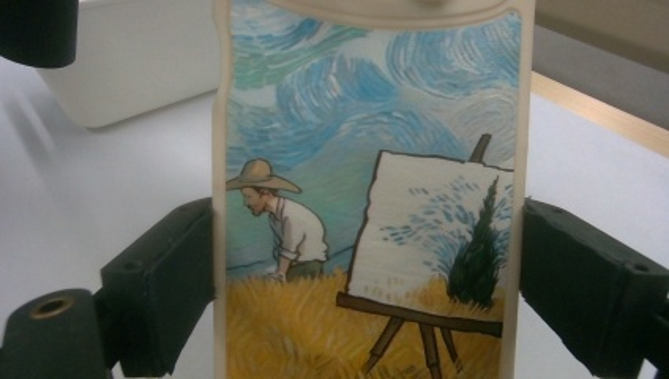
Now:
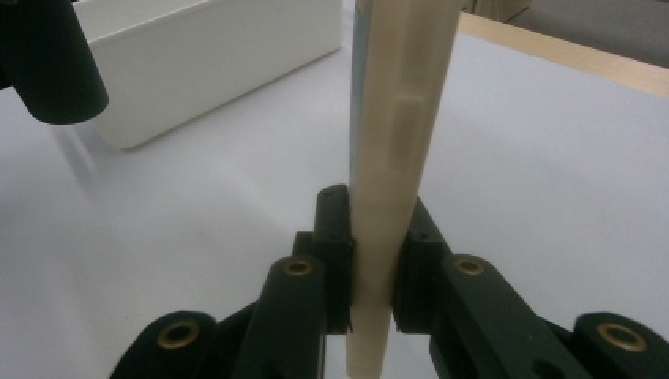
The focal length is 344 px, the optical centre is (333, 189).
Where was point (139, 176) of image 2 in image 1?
[107, 159]
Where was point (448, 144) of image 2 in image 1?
hidden
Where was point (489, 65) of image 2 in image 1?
hidden
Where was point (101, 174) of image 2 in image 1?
[60, 153]
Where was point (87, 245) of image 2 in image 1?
[39, 232]
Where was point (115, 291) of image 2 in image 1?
[73, 286]
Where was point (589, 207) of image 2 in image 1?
hidden
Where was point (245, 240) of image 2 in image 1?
hidden
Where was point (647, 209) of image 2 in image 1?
[615, 233]
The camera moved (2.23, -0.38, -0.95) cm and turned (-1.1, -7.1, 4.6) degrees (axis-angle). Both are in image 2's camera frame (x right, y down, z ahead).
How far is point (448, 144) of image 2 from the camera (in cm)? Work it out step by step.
Same point in image 1: hidden, so can't triangulate
Estimated depth ≈ 27.7 cm
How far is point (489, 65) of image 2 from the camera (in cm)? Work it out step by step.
Same point in image 1: hidden, so can't triangulate
Estimated depth ≈ 34.8 cm
